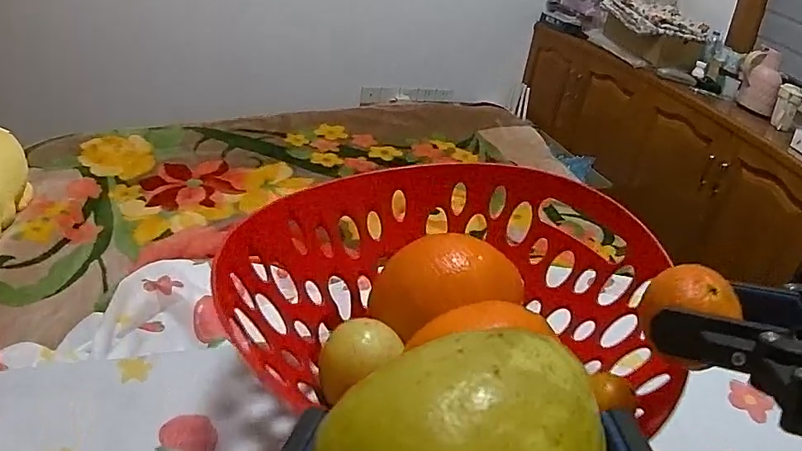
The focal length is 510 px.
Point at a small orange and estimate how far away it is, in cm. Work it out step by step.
Pixel: (436, 274)
Endpoints: (369, 304), (508, 258)
Span in pixels = sqrt((508 - 369)**2 + (304 - 258)**2) = 146 px
True span ~ 8.5 cm
Depth = focal length * true span / span in pixels = 510 * 8.5 / 146 = 29.7 cm
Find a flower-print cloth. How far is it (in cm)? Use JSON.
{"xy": [115, 430], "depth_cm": 22.2}
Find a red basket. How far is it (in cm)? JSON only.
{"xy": [294, 270], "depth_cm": 27.8}
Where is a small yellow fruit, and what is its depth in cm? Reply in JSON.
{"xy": [358, 345], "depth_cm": 23.5}
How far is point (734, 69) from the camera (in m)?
1.571
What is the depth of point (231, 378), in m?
0.274
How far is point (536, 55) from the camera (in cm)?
214.2
